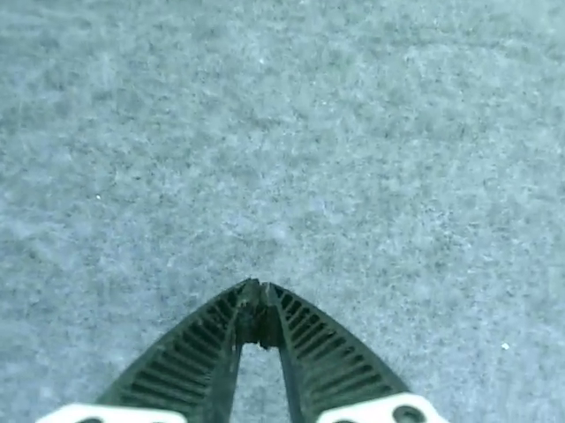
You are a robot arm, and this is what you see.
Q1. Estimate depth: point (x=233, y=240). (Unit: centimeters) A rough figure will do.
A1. I'd estimate 14 centimeters.

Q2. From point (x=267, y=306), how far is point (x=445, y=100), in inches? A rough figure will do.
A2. Close to 4 inches.

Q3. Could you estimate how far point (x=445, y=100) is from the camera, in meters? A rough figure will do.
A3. About 0.16 meters.

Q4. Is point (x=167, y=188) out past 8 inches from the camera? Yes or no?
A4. No

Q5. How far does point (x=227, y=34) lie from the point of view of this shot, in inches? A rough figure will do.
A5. About 6 inches from the camera.

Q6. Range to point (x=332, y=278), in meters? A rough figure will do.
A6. Approximately 0.15 meters.

